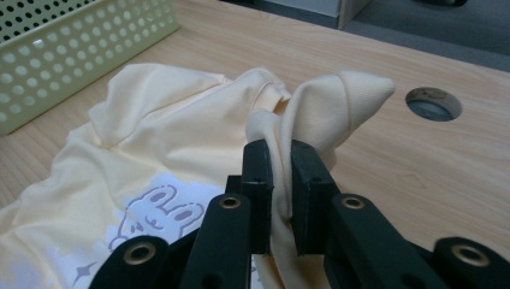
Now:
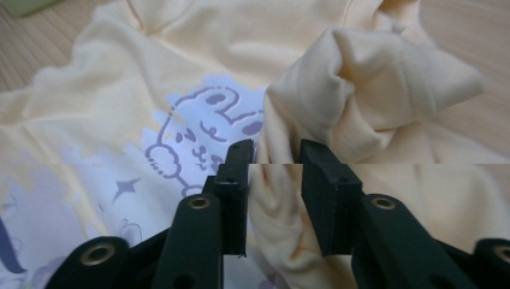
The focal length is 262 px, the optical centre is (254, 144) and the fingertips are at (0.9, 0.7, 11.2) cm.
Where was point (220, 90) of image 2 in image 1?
[163, 189]
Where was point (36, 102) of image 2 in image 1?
[23, 213]
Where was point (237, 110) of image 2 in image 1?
[173, 202]
